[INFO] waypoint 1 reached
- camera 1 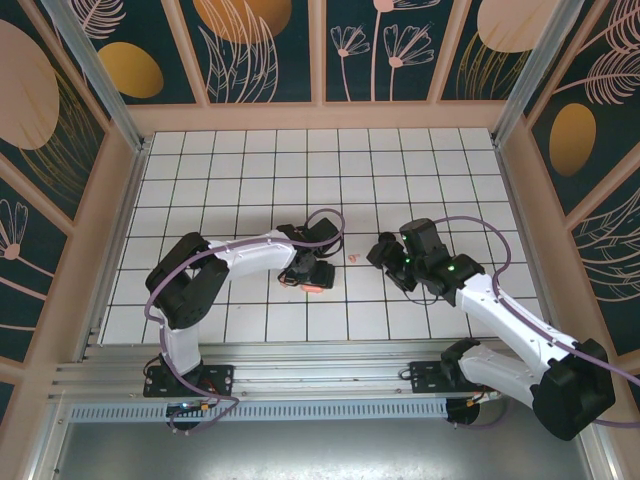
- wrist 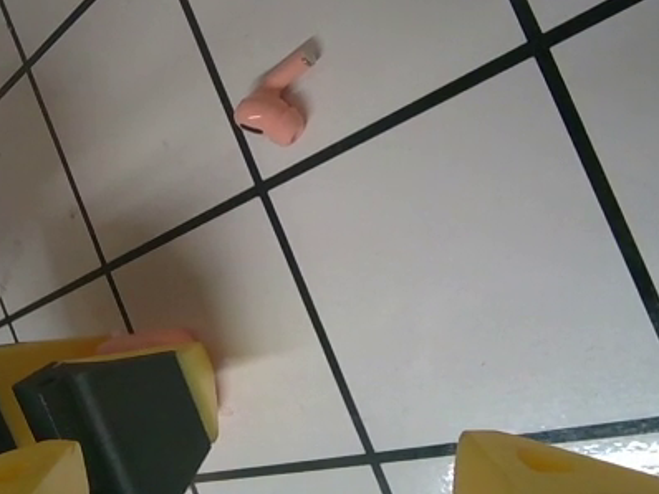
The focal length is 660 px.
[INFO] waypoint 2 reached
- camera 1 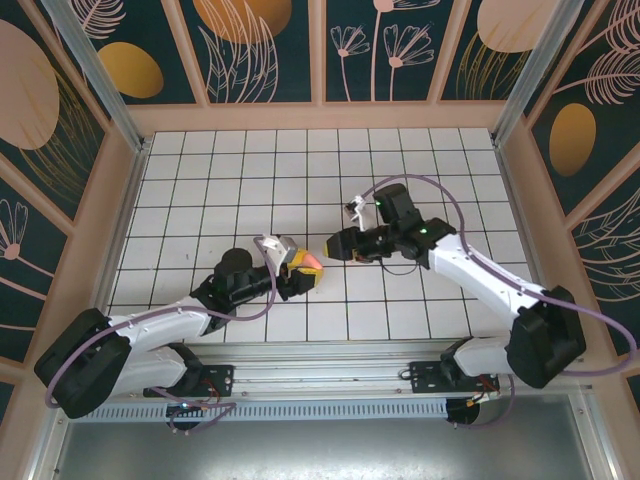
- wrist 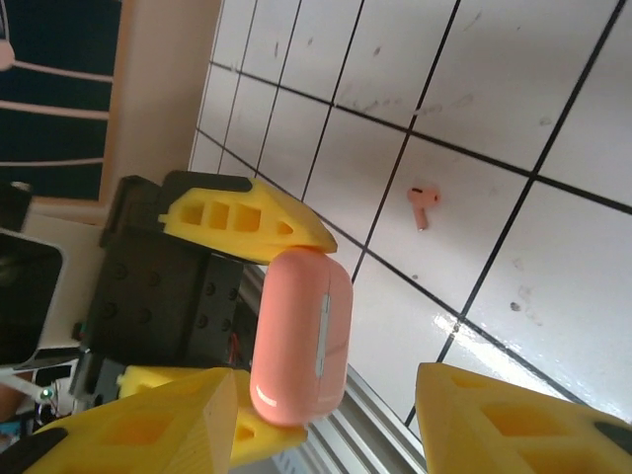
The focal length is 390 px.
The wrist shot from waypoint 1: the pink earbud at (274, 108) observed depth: 203mm
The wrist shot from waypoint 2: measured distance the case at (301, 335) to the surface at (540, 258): 169mm
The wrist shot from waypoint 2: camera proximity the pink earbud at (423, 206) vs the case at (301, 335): the case
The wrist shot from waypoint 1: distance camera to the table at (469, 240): 191mm
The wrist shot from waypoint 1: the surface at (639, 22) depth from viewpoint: 157mm
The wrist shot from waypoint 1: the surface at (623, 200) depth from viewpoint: 168mm
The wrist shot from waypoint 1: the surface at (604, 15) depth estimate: 160mm
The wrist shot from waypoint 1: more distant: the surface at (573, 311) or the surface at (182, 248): the surface at (182, 248)
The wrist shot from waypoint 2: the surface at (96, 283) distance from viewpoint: 167mm
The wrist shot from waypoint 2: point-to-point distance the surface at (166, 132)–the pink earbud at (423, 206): 528mm
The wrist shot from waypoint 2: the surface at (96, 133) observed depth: 603mm
